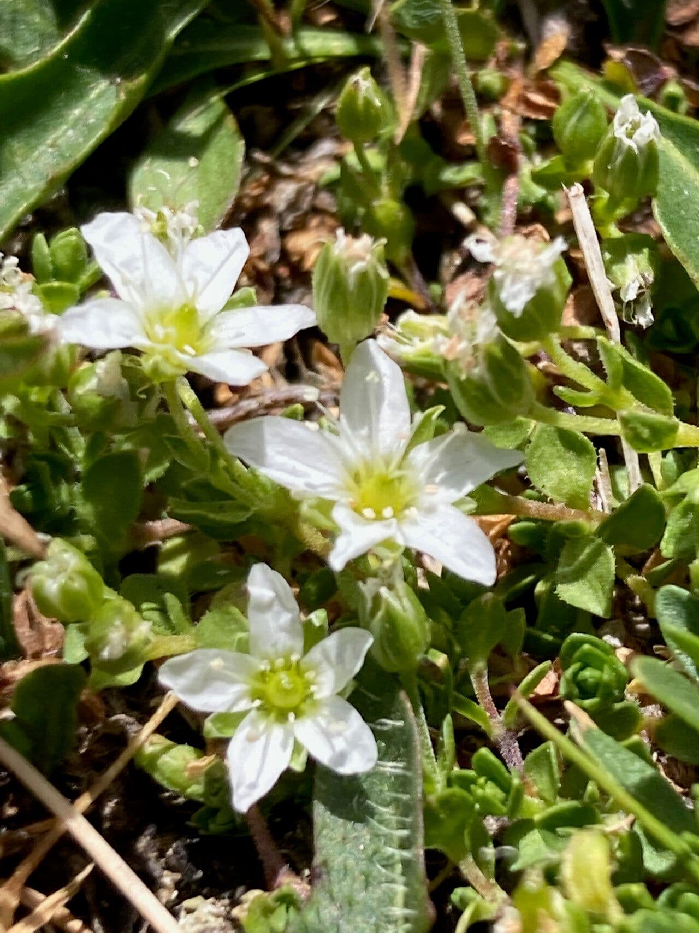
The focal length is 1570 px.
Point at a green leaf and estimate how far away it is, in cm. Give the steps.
Pixel: (254, 48)
Edge pixels: (168, 58), (377, 39)
Size in pixels = √((377 - 168)² + (58 - 39)²) = 210 px
Actual size ≈ 1.1 cm
Depth = focal length · actual size / size in pixels = 1570 · 1.1 / 210 = 8.2 cm
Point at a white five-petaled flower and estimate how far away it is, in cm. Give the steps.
Pixel: (382, 469)
Edge pixels: (242, 422), (494, 553)
Size in pixels = √((494 - 242)² + (553 - 422)²) = 284 px
Actual size ≈ 1.1 cm
Depth = focal length · actual size / size in pixels = 1570 · 1.1 / 284 = 6.1 cm
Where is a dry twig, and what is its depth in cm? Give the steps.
Pixel: (602, 299)
Edge pixels: (577, 184), (638, 486)
Size in pixels = √((638 - 577)² + (486 - 184)²) = 308 px
Actual size ≈ 1.5 cm
Depth = focal length · actual size / size in pixels = 1570 · 1.5 / 308 = 7.6 cm
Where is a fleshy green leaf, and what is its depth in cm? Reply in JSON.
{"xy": [192, 159], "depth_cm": 7.9}
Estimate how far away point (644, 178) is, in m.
0.069
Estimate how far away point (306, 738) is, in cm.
6.0
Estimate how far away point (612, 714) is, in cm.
6.4
